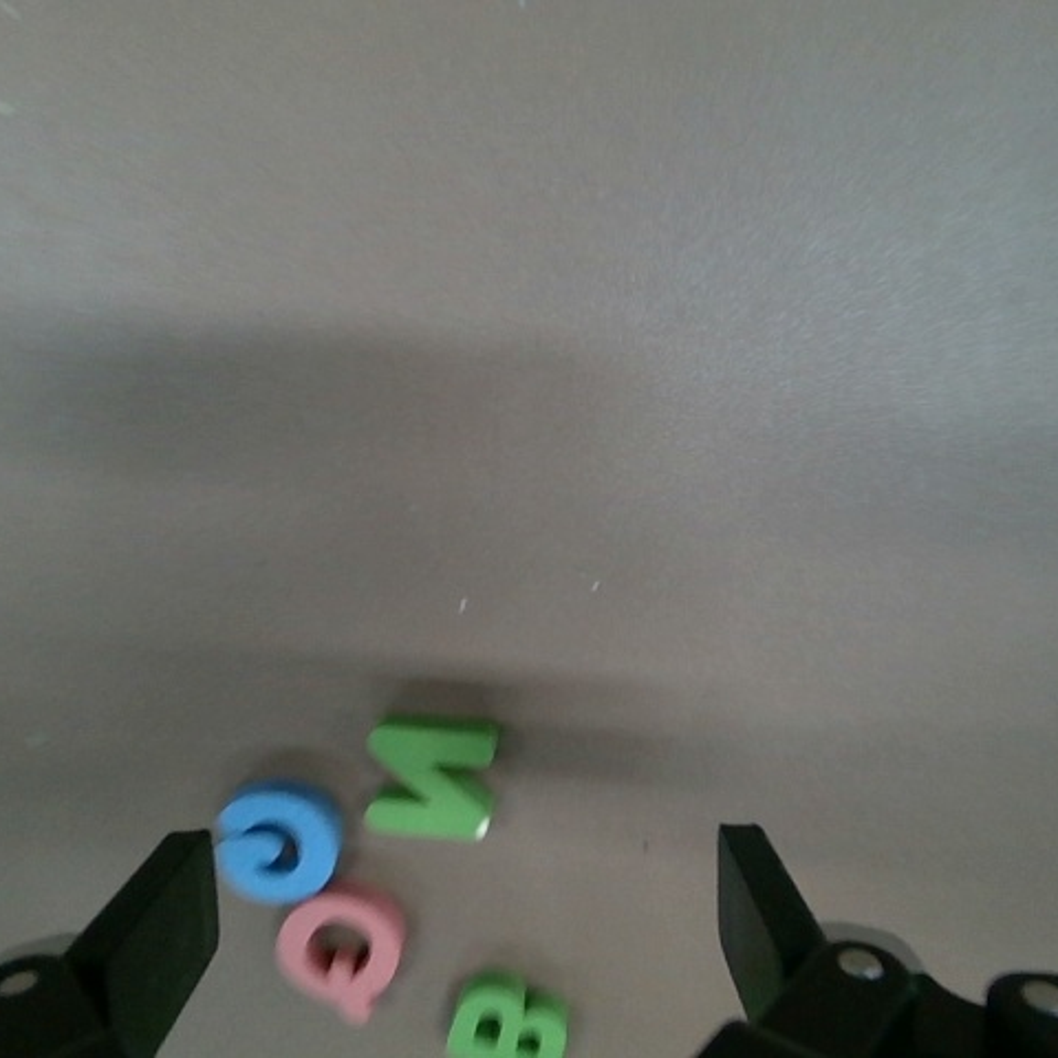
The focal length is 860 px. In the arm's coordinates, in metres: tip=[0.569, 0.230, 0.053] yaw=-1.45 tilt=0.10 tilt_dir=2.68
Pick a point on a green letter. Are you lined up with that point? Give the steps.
Green letter: pixel (426, 750)
Spot straight below the gripper: (488, 732)
Offset right in the image ≈ -0.016 m
Offset up in the image ≈ -0.004 m
Image right, in the arm's axes = (cos(yaw), sin(yaw)) = (cos(-1.45), sin(-1.45)) = (0.121, -0.993)
Image up, in the arm's axes = (-sin(yaw), cos(yaw)) = (0.993, 0.121)
Move = offset right × image right + offset up × image up = -0.016 × (0.121, -0.993) + (-0.004) × (0.993, 0.121) = (-0.006, 0.015) m
Goal = tip + move = (0.569, 0.230) + (-0.006, 0.015) = (0.563, 0.245) m
Distance to move = √((-0.006)² + 0.015²) = 0.016 m
Lined up (within 0.02 m)? 0.016 < 0.02, so yes
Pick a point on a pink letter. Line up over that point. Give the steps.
Pink letter: pixel (344, 979)
Spot straight below the gripper: (488, 732)
Offset right in the image ≈ -0.041 m
Offset up in the image ≈ -0.072 m
Image right, in the arm's axes = (cos(yaw), sin(yaw)) = (cos(-1.45), sin(-1.45)) = (0.121, -0.993)
Image up, in the arm's axes = (-sin(yaw), cos(yaw)) = (0.993, 0.121)
Move = offset right × image right + offset up × image up = -0.041 × (0.121, -0.993) + (-0.072) × (0.993, 0.121) = (-0.076, 0.032) m
Goal = tip + move = (0.569, 0.230) + (-0.076, 0.032) = (0.493, 0.262) m
Distance to move = √((-0.076)² + 0.032²) = 0.082 m
Lined up already (within 0.02 m)? 0.082 ≥ 0.02, so no
